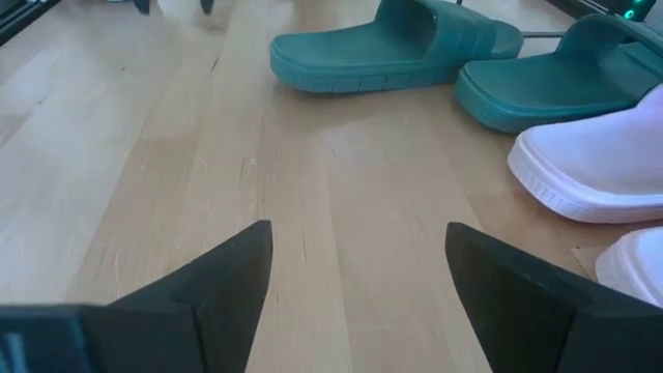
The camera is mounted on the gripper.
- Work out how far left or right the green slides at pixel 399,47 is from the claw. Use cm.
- Estimate: 5.3 cm to the right.
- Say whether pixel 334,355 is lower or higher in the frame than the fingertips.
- In the frame, pixel 334,355 appears lower than the fingertips.
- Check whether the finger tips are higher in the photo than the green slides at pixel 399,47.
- No.
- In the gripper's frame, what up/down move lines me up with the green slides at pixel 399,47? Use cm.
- The gripper should go 6.8 cm up.
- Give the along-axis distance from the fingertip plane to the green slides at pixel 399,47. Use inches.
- About 9.7 in.
